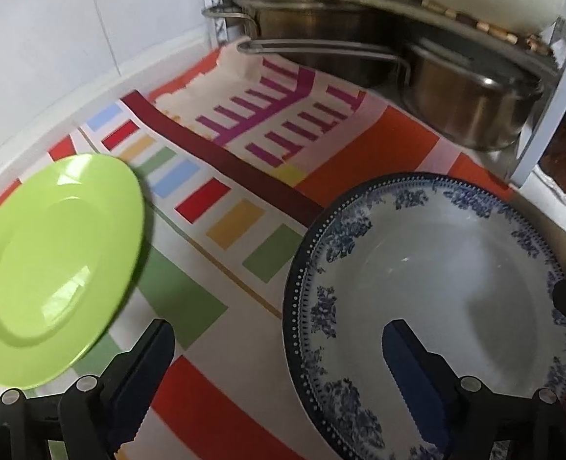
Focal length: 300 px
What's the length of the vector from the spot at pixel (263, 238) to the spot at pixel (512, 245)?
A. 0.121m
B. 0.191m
B
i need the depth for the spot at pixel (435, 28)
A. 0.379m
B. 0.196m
B
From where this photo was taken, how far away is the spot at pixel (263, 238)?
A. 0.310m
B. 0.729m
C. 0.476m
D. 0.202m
D
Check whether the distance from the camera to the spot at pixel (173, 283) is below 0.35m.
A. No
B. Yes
B
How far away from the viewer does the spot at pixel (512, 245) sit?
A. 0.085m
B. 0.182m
B
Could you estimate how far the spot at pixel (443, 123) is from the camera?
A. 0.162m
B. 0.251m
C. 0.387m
B
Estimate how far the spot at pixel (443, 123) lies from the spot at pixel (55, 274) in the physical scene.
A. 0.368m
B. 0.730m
A
